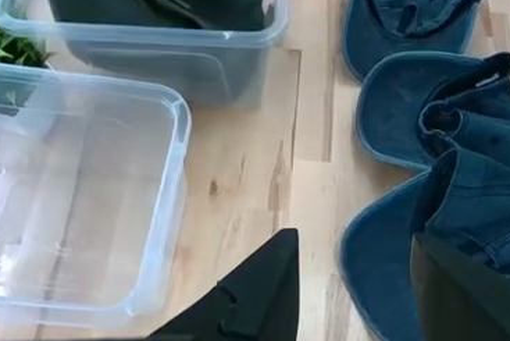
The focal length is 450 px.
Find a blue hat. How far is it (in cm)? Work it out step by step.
Position in the image: (410, 6)
Endpoints: (348, 9), (474, 16)
Span in pixels = sqrt((474 - 348)^2 + (16 - 9)^2) = 126 px
Actual span ≈ 15.9 cm
Depth = focal length * actual span / span in pixels = 450 * 15.9 / 126 = 56.8 cm
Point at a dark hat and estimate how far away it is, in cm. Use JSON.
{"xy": [438, 98], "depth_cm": 53.2}
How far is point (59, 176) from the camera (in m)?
0.475
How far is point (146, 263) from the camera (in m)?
0.332
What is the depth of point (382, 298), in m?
0.447
